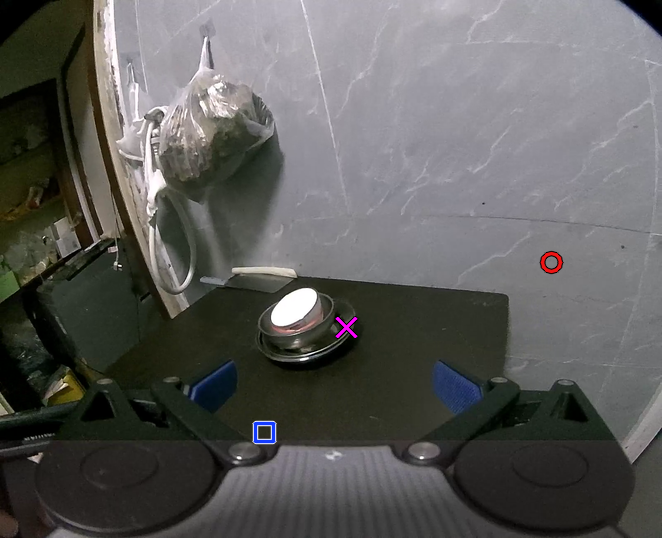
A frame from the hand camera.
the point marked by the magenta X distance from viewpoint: 498 mm.
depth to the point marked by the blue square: 368 mm.
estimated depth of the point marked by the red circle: 458 mm.
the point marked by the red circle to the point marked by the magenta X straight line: 393 mm.
